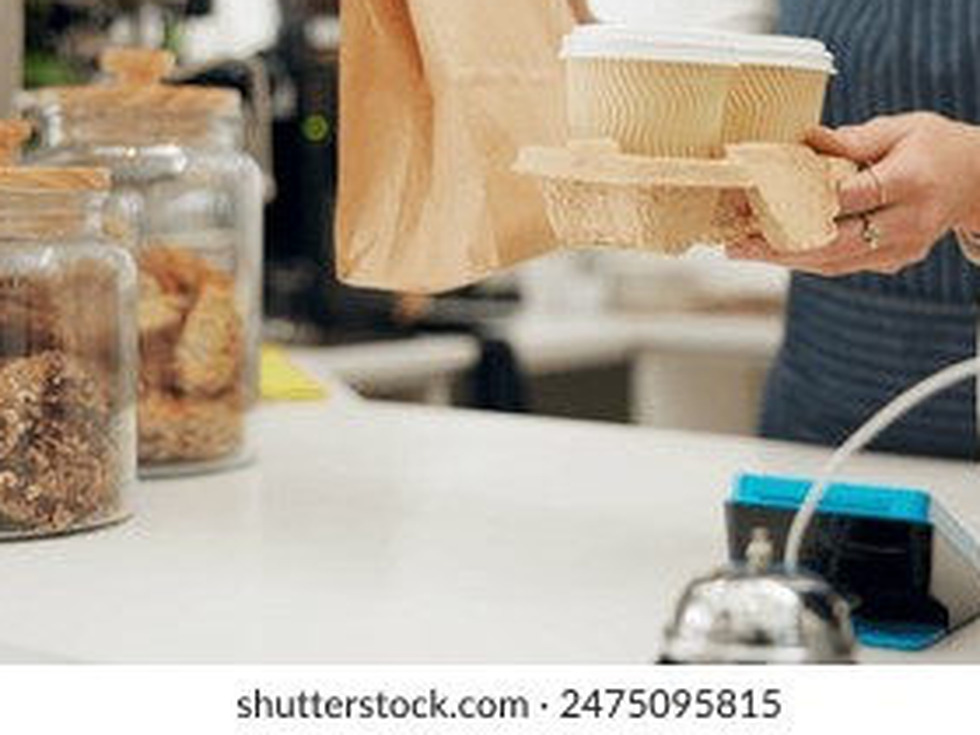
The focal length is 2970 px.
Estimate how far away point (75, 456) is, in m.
1.627
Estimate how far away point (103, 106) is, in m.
1.885
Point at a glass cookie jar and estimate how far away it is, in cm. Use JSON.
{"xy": [176, 246], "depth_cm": 189.6}
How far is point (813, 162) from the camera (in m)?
1.474
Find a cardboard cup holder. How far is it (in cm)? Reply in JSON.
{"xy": [687, 194], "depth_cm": 145.1}
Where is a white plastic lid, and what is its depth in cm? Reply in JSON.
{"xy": [645, 43], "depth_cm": 142.2}
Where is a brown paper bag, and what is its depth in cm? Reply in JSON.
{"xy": [439, 61], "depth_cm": 164.7}
